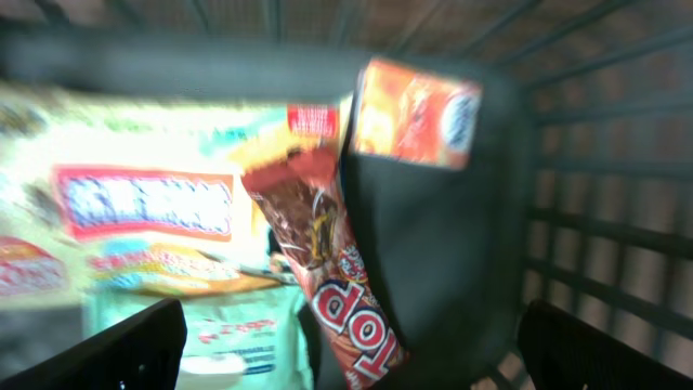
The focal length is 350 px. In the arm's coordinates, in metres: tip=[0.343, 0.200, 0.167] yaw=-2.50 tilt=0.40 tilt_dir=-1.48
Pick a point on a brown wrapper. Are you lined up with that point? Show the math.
Brown wrapper: pixel (324, 270)
Spot straight below the gripper: (307, 236)
Offset right in the image ≈ 0.010 m
Offset up in the image ≈ -0.022 m
Image right, in the arm's axes = (cos(yaw), sin(yaw)) = (cos(-2.50), sin(-2.50)) = (-0.801, -0.598)
Image up, in the arm's axes = (-sin(yaw), cos(yaw)) = (0.598, -0.801)
Move = offset right × image right + offset up × image up = 0.010 × (-0.801, -0.598) + (-0.022) × (0.598, -0.801) = (-0.021, 0.012) m
Goal = tip + move = (0.343, 0.200) + (-0.021, 0.012) = (0.322, 0.212) m
Length of the move = √((-0.021)² + 0.012²) = 0.024 m
Lined up (within 0.02 m)? 0.024 ≥ 0.02, so no
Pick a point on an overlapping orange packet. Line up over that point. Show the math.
Overlapping orange packet: pixel (417, 108)
Spot straight below the gripper: (307, 236)
Offset right in the image ≈ 0.076 m
Offset up in the image ≈ 0.075 m
Image right, in the arm's axes = (cos(yaw), sin(yaw)) = (cos(-2.50), sin(-2.50)) = (-0.801, -0.598)
Image up, in the arm's axes = (-sin(yaw), cos(yaw)) = (0.598, -0.801)
Move = offset right × image right + offset up × image up = 0.076 × (-0.801, -0.598) + 0.075 × (0.598, -0.801) = (-0.016, -0.106) m
Goal = tip + move = (0.343, 0.200) + (-0.016, -0.106) = (0.327, 0.094) m
Length of the move = √((-0.016)² + (-0.106)²) = 0.107 m
Lined up before the move (within 0.02 m)? 0.107 ≥ 0.02, so no
